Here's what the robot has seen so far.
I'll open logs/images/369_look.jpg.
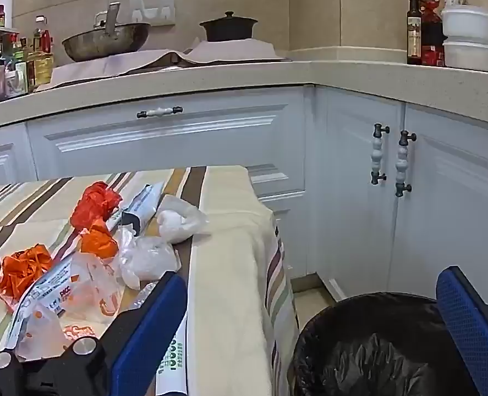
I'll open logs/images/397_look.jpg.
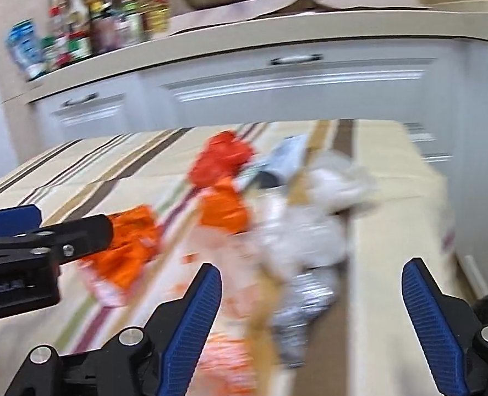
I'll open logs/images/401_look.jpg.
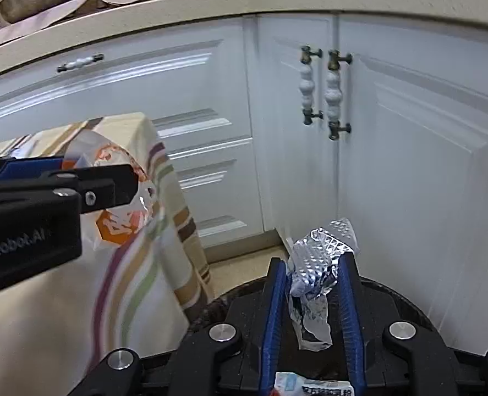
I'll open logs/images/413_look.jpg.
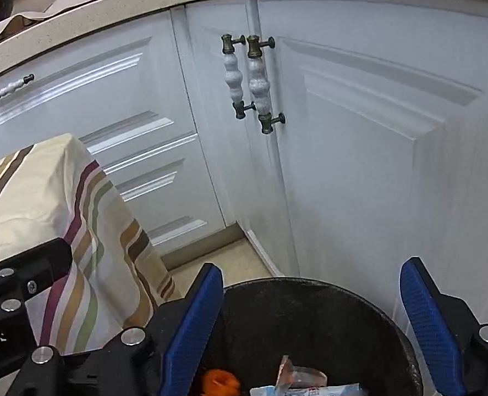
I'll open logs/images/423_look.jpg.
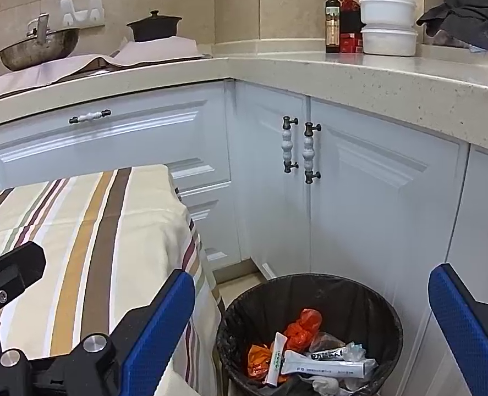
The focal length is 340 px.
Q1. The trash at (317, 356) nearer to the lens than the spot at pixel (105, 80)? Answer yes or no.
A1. yes

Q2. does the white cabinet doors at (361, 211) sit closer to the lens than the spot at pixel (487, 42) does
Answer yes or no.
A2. yes

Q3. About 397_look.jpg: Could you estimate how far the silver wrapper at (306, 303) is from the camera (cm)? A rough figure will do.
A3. 17 cm

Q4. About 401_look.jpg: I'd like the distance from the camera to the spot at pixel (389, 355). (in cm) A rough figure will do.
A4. 7 cm

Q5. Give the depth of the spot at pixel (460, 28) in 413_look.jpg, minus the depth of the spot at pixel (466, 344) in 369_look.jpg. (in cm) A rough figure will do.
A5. 6 cm

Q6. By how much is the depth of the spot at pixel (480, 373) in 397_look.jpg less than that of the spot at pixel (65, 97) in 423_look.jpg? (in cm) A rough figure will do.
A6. 70 cm

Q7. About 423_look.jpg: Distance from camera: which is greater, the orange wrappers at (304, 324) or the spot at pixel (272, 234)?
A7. the spot at pixel (272, 234)

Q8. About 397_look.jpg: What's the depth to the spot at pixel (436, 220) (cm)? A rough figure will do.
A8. 23 cm

